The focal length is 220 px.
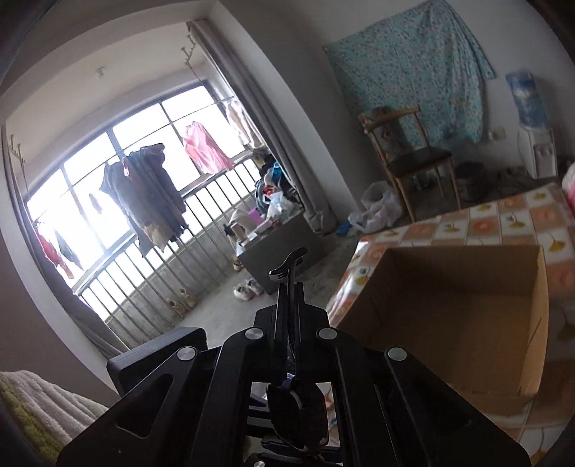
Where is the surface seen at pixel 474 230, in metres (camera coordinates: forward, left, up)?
(0.378, -0.409, 0.013)

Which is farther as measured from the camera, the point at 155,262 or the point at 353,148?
the point at 155,262

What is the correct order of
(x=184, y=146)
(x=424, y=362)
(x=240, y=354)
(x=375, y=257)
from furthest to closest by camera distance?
1. (x=184, y=146)
2. (x=375, y=257)
3. (x=424, y=362)
4. (x=240, y=354)

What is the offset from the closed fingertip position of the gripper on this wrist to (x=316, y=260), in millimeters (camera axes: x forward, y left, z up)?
(1470, -157, -138)

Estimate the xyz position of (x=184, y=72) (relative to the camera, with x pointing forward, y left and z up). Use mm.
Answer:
(1939, 1366, 2045)

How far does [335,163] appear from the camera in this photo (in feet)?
5.011

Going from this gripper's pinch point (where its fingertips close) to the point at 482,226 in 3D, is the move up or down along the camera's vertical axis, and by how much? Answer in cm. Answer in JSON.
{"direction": "up", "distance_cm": 6.0}

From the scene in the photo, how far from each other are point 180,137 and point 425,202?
97.22 inches

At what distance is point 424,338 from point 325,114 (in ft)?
5.322

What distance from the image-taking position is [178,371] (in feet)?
0.166

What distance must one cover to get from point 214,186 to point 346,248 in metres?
1.638

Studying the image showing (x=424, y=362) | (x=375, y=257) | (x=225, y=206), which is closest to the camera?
(x=424, y=362)

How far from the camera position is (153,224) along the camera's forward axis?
1432mm

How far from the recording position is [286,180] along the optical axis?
1898mm

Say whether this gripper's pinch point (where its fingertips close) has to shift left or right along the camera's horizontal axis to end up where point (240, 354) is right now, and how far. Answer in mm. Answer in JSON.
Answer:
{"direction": "left", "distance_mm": 18}

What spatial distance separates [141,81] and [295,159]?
211.2 cm

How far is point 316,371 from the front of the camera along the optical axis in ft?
0.199

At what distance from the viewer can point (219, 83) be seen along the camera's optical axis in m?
2.133

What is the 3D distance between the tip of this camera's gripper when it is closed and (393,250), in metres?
0.264

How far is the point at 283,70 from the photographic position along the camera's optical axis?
4.193ft

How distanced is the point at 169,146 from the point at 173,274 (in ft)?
4.626

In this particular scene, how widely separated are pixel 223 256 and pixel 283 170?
128.0 centimetres

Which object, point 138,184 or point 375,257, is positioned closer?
point 375,257

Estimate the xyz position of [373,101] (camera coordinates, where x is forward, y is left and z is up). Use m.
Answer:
(1.495, -0.654, 1.119)

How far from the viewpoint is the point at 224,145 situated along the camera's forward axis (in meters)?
2.342

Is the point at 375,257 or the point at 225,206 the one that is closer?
the point at 375,257

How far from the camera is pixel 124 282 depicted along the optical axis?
1.855 meters
